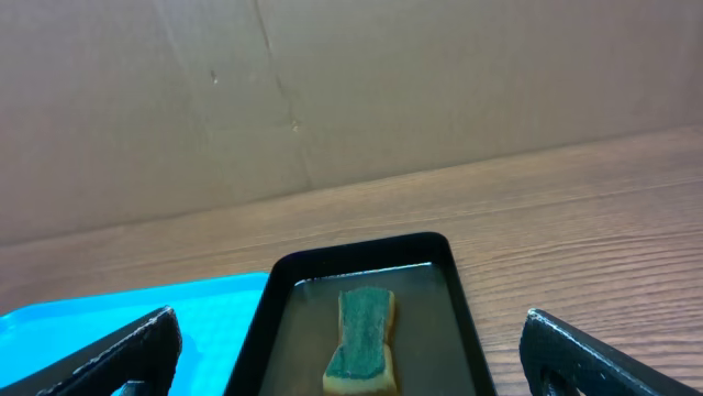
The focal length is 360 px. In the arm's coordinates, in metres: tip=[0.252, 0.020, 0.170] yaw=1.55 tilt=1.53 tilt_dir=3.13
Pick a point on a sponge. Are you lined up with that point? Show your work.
Sponge: pixel (363, 337)
Where the gripper would land if lowered vertically: below the image
Offset right in the image ≈ -0.024 m
Offset up in the image ≈ 0.137 m
Image right, in the arm's axes = (cos(yaw), sin(yaw)) = (cos(1.55), sin(1.55)) = (0.021, 1.000)
Image up, in the arm's axes = (-sin(yaw), cos(yaw)) = (-1.000, 0.021)
Move = offset right · image right + offset up · image up = -0.024 · (0.021, 1.000) + 0.137 · (-1.000, 0.021) = (-0.138, -0.021) m
New position = tip + move = (0.252, 0.020) + (-0.138, -0.021) = (0.114, -0.001) m
Length of the move = √((-0.138)² + (-0.021)²) = 0.140 m
Lined up (within 0.02 m)? 0.140 ≥ 0.02, so no
